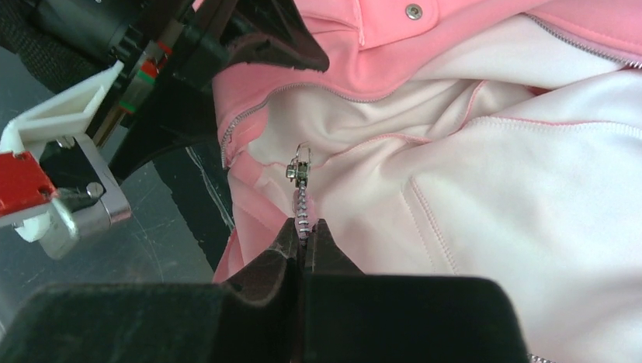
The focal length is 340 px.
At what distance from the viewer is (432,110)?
0.309 metres

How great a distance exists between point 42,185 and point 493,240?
29.5 cm

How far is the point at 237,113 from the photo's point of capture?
244 mm

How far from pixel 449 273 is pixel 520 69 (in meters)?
0.175

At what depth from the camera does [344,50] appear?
0.277 m

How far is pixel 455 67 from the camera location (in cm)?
27.3

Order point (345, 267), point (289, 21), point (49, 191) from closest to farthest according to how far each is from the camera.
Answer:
point (345, 267) → point (49, 191) → point (289, 21)

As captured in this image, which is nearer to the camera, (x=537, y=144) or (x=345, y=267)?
(x=345, y=267)

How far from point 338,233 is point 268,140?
124mm

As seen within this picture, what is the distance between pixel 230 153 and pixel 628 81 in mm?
296

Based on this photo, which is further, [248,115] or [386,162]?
[386,162]

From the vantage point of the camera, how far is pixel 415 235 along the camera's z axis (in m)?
0.295

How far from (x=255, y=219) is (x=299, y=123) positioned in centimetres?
16.1

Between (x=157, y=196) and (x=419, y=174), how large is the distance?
306mm

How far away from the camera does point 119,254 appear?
0.438 meters

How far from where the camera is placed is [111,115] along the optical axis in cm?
15.4

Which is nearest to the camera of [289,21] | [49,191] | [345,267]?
[345,267]

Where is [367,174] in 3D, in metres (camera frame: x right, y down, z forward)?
(0.044, -0.007, 0.315)

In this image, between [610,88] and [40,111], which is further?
[610,88]

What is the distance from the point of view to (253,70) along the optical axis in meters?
0.258

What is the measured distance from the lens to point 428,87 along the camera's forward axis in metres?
0.298

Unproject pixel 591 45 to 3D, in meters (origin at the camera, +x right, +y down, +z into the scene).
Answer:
(0.200, -0.101, 0.245)

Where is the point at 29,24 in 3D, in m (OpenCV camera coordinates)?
(-0.128, -0.069, 0.149)
